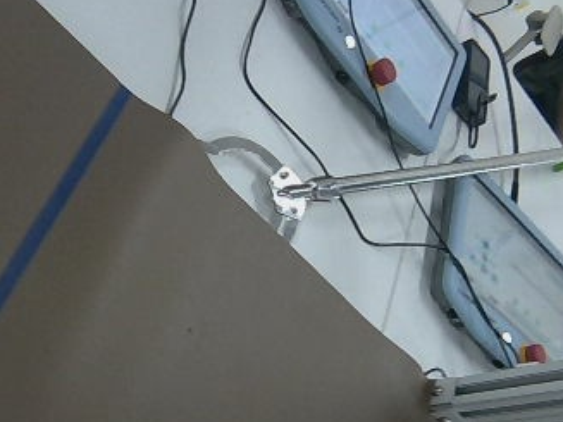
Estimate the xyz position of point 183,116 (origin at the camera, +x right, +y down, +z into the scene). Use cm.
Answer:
(-8.5, -8.1, 69.6)

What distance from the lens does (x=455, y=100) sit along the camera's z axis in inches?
38.84

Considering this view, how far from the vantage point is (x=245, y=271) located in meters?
0.54

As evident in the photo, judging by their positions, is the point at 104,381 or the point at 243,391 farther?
the point at 243,391

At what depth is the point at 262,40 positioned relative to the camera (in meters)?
0.81

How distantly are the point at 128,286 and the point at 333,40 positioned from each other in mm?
468

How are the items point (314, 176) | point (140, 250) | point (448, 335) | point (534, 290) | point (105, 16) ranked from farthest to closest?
1. point (534, 290)
2. point (448, 335)
3. point (314, 176)
4. point (105, 16)
5. point (140, 250)

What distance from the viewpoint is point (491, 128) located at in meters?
1.07

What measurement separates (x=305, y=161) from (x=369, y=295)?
147 mm

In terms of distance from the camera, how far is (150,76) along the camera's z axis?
27.03 inches

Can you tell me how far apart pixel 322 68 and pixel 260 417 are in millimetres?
458

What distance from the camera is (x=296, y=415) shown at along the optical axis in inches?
20.94

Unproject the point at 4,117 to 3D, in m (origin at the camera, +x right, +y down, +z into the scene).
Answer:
(-0.157, -0.052, 0.452)

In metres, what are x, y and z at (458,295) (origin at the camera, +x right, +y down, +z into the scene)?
(0.190, 0.091, 0.865)

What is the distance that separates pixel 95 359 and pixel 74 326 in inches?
0.86

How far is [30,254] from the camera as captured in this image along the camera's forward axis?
0.43m

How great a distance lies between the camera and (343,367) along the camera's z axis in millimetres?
577

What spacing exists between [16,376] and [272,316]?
0.633 ft

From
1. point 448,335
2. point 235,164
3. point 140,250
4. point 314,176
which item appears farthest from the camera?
point 448,335

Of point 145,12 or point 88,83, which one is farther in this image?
point 145,12

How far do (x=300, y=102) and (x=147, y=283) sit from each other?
0.38m

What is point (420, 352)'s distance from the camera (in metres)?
0.82

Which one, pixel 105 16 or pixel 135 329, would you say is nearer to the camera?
pixel 135 329
